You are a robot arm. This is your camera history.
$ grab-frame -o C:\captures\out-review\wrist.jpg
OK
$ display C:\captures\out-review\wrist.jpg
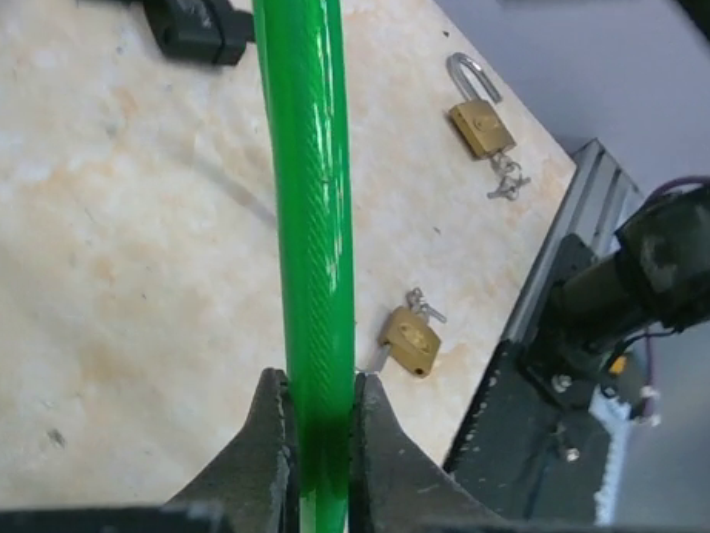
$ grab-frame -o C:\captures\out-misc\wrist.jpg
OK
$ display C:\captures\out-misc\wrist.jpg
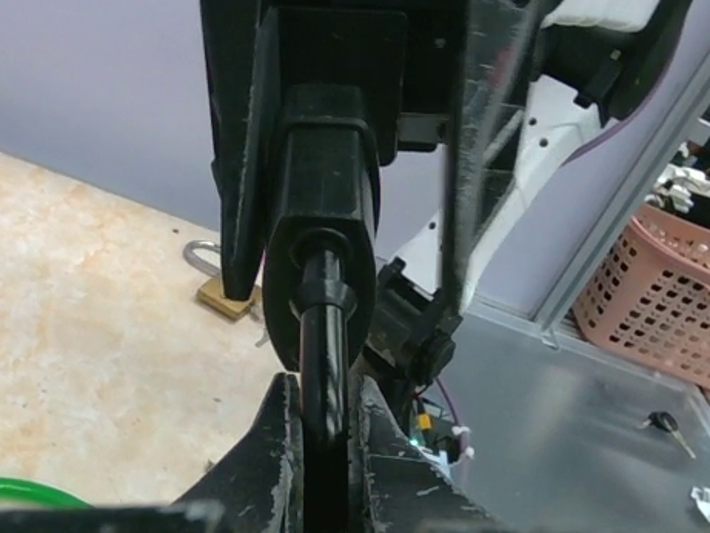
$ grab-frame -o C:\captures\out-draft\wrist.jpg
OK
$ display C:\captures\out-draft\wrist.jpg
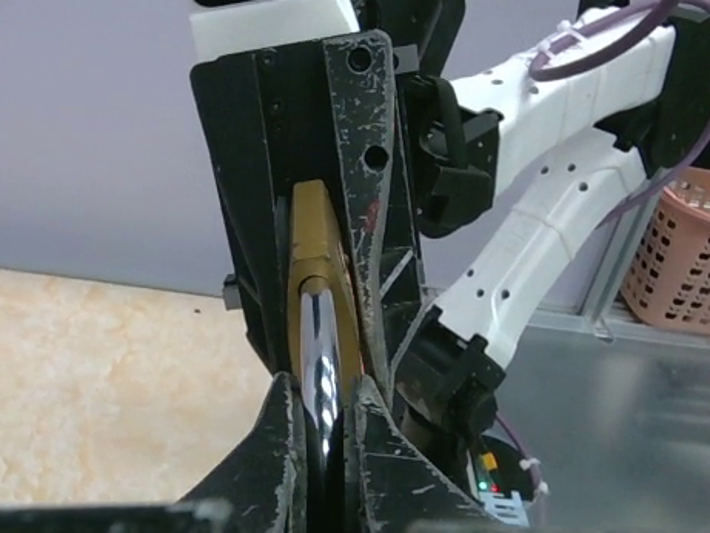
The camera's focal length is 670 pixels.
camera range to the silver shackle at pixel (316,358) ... 13.0 cm
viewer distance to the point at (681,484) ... 63.5 cm
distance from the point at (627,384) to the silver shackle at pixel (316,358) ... 72.2 cm
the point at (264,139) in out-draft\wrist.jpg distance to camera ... 21.5 cm
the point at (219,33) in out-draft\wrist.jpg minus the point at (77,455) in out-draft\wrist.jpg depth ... -31.6 cm
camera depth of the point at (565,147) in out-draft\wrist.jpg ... 52.4 cm
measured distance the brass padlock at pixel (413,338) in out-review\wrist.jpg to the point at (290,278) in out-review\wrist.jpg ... 30.5 cm
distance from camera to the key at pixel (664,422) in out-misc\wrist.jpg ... 80.7 cm
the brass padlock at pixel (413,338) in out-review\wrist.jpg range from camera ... 40.8 cm
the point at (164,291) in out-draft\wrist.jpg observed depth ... 77.5 cm
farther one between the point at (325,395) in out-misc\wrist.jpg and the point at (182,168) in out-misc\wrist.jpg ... the point at (182,168) in out-misc\wrist.jpg
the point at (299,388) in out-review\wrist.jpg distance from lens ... 11.4 cm
